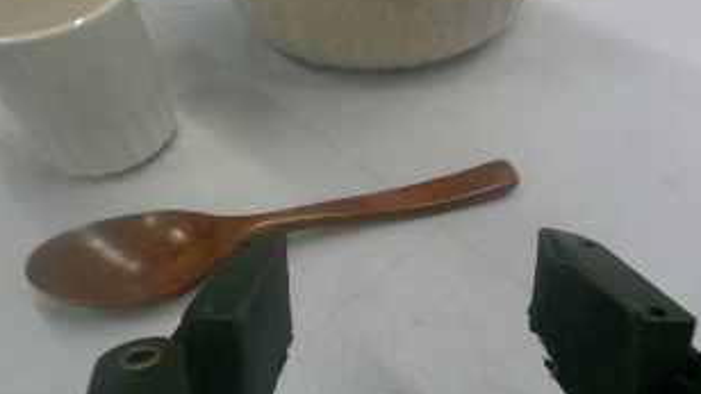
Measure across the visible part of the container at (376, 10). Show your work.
Real size ≈ 13.6 cm
Opposite edges: (244, 18), (510, 18)
Apparent size = 510 - 244 = 266 px
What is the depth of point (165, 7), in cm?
32.6
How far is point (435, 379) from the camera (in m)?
0.16
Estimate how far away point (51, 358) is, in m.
0.17
